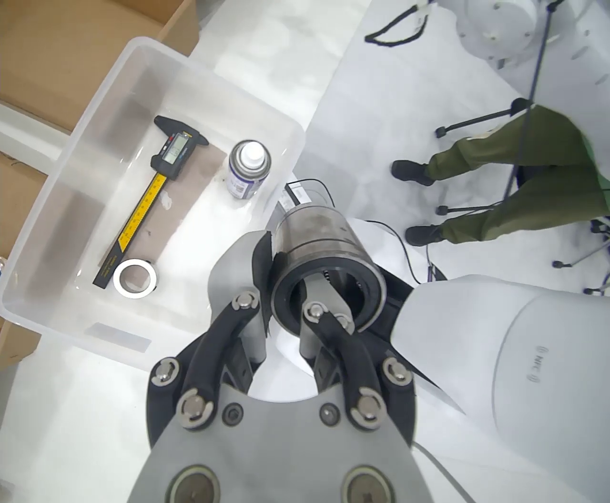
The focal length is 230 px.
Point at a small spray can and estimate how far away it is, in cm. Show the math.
Pixel: (248, 169)
Edge pixels: (227, 167), (268, 172)
Apparent span = sqrt((268 - 227)^2 + (172 - 167)^2) = 41 px
Physical span ≈ 4.3 cm
Depth = focal length * physical span / apparent span = 230 * 4.3 / 41 = 24.1 cm
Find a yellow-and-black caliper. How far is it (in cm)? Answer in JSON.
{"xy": [142, 209], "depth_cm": 28.5}
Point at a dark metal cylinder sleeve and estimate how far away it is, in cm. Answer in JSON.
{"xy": [319, 237], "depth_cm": 11.8}
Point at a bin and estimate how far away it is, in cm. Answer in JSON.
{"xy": [296, 139], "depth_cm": 25.0}
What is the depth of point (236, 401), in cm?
6.2
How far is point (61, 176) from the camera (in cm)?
19.5
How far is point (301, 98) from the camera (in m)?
0.35
